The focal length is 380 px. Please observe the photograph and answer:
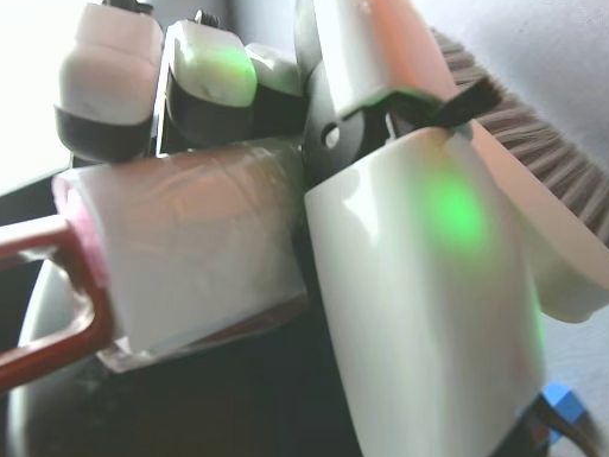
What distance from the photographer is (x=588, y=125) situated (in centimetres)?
19.8

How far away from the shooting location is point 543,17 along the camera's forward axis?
0.194m

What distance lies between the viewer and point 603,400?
269 millimetres

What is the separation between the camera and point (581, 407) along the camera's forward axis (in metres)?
0.288

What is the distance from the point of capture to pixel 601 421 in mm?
276

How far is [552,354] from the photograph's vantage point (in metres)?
0.296

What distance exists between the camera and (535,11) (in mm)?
195
